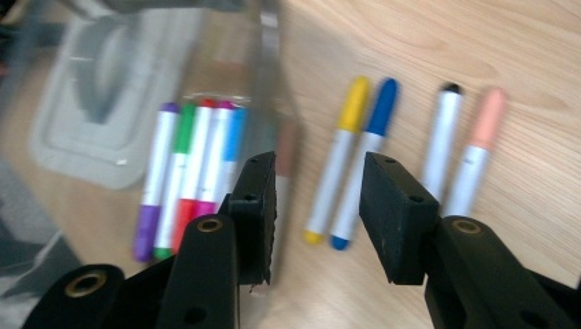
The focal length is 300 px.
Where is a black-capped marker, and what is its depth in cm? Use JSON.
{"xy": [443, 137], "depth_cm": 21.0}
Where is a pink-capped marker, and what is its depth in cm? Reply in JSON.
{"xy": [481, 144], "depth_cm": 20.5}
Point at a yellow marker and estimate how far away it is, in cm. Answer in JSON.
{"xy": [339, 165], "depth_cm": 22.6}
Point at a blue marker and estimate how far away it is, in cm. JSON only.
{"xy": [370, 137], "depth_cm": 22.2}
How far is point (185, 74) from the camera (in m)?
0.294
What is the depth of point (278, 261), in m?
0.238
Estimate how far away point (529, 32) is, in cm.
22.0
